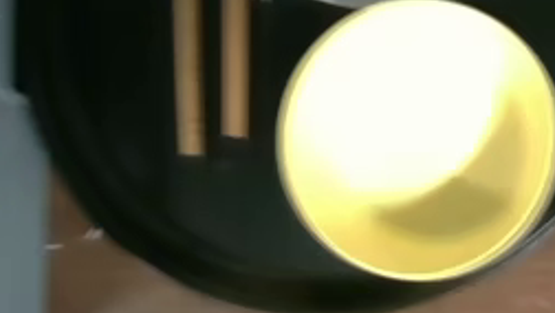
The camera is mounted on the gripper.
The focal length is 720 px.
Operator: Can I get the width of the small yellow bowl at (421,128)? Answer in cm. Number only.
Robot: 12.2
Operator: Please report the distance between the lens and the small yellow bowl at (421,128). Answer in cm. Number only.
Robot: 35.1
